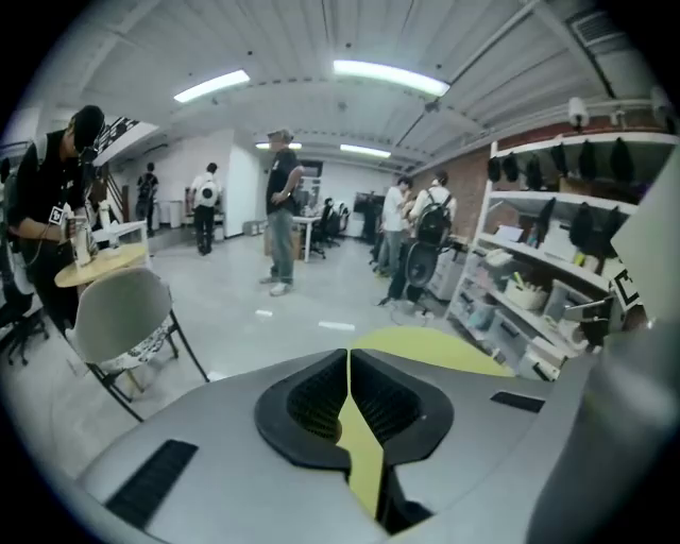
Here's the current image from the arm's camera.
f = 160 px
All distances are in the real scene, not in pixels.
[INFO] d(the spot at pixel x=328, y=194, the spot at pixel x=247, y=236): 283 cm.
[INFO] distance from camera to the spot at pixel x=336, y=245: 418 cm.
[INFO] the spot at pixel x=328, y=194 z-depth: 494 cm.
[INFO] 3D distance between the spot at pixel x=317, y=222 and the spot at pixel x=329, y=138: 241 cm.
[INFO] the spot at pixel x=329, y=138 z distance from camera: 332 cm.
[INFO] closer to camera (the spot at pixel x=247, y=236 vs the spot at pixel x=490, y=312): The spot at pixel x=490, y=312.
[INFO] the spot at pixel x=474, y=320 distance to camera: 119 cm.
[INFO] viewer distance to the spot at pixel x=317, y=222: 294 cm.
